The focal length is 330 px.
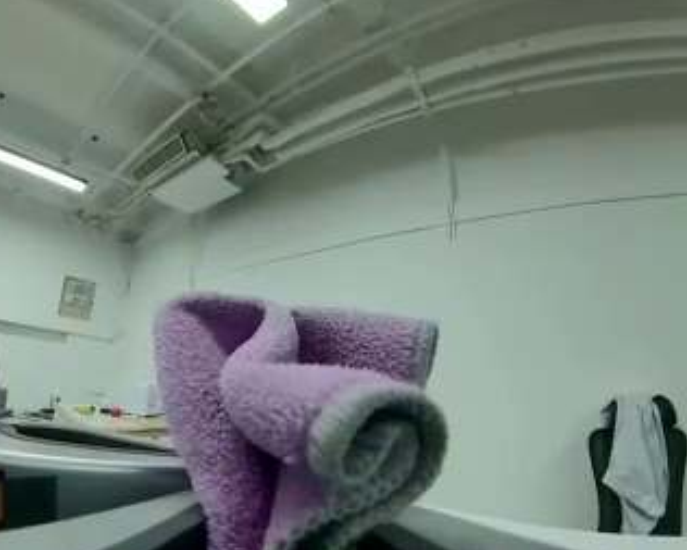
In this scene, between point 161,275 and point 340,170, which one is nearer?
point 340,170

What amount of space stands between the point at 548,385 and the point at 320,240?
1828 mm

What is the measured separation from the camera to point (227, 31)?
2176mm

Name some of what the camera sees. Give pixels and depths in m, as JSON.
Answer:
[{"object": "cloth", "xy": [277, 433], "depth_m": 0.063}]

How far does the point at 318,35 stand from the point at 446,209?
1587mm

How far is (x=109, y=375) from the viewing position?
3.74 metres

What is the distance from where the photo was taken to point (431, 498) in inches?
61.37

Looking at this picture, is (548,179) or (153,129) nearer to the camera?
(548,179)

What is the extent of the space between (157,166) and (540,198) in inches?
117.12

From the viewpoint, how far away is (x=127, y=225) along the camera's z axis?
409.9 cm

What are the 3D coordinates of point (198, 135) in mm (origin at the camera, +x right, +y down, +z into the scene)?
(-1221, -1262, 2669)

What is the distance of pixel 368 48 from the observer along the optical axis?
208.9 centimetres

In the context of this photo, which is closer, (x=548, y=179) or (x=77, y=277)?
(x=548, y=179)

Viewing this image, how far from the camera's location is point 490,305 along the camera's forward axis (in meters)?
1.81

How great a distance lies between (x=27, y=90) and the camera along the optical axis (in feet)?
6.79

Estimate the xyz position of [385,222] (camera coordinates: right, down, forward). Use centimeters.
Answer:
(29.8, -36.6, 234.5)

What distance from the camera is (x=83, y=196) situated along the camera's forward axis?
10.896 ft

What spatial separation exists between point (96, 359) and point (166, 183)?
271.5 centimetres
